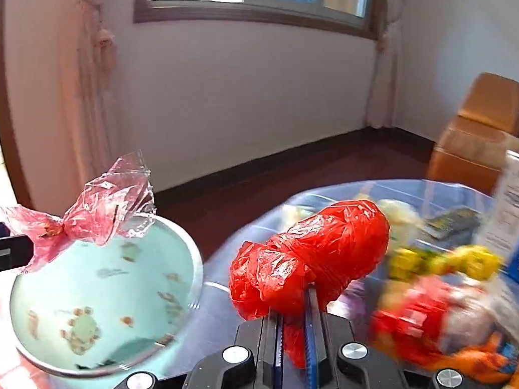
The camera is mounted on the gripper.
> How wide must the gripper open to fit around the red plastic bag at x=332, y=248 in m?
0.037
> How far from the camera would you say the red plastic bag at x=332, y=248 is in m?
0.126
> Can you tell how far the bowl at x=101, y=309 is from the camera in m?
0.376
